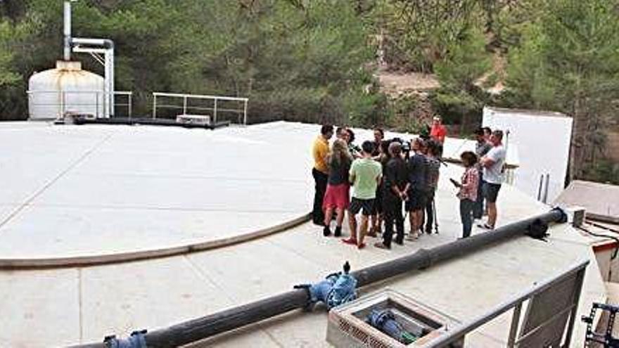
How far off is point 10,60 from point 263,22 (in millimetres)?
11312

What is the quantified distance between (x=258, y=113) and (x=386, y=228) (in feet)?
73.6

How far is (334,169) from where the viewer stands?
7.84m

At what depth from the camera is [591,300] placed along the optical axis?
702 centimetres

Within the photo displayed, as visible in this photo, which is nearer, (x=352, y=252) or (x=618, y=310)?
(x=618, y=310)

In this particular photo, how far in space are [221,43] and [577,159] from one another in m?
23.0

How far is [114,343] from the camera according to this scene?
4742 mm

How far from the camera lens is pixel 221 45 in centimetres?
2769

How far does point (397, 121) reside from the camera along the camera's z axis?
38.7m

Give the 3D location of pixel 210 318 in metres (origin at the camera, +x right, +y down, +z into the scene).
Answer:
(-0.88, 1.29, 5.31)

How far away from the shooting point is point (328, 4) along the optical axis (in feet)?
102

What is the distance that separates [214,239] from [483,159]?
4.05 m

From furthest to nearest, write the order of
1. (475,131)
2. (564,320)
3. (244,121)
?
(244,121) → (475,131) → (564,320)

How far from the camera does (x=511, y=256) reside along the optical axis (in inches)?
324

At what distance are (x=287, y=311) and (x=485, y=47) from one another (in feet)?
114

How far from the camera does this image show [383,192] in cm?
780

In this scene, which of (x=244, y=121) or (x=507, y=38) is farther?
(x=507, y=38)

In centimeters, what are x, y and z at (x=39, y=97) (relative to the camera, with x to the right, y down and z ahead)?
(-927, -263, 2056)

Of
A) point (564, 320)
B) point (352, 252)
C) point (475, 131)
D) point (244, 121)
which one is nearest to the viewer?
point (564, 320)

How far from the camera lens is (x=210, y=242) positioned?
761cm

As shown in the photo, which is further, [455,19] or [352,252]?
[352,252]

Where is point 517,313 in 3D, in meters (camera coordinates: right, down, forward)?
(1.40, 0.94, 4.03)

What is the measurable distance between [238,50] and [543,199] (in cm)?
1643
